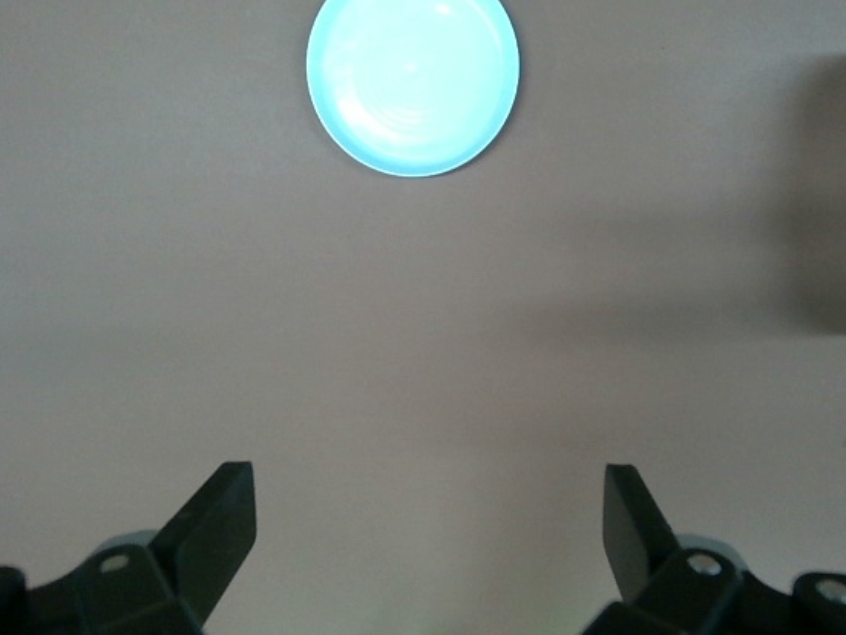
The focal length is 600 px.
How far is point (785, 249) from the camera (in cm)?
55.3
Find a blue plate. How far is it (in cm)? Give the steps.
Pixel: (411, 43)
Opposite edges: (307, 65), (518, 65)
Apparent size = 518 − 307 = 211 px
True size ≈ 18.7 cm
Distance from the camera = focal length × true size / apparent size = 600 × 18.7 / 211 = 53.2 cm
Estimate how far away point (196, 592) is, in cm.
12.1
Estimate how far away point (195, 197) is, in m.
0.56
